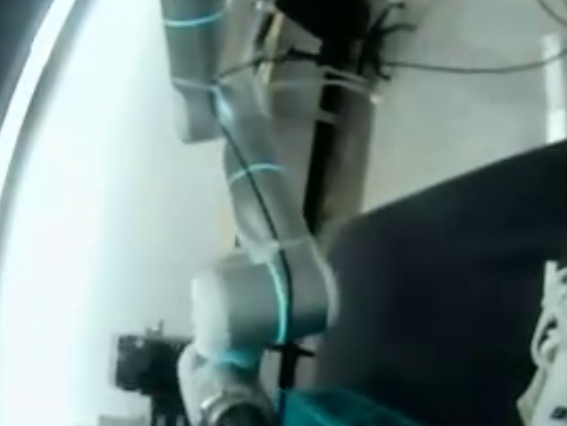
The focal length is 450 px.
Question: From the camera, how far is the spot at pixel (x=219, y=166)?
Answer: The camera is 339.4 cm from the spot at pixel (x=219, y=166).

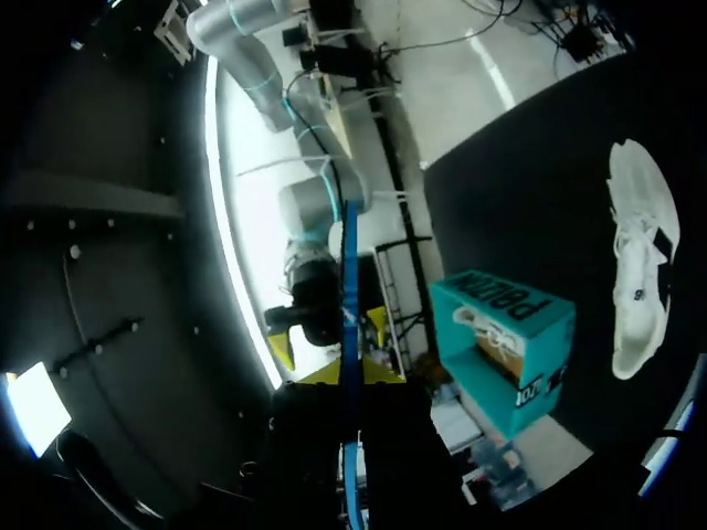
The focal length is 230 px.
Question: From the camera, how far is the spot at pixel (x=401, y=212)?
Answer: The camera is 318.7 cm from the spot at pixel (x=401, y=212).

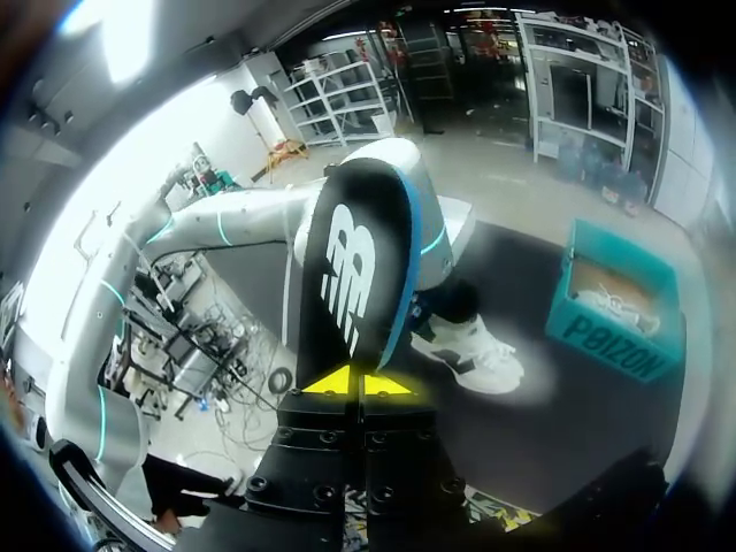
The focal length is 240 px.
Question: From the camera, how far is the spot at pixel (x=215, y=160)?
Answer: The camera is 346.7 cm from the spot at pixel (x=215, y=160).

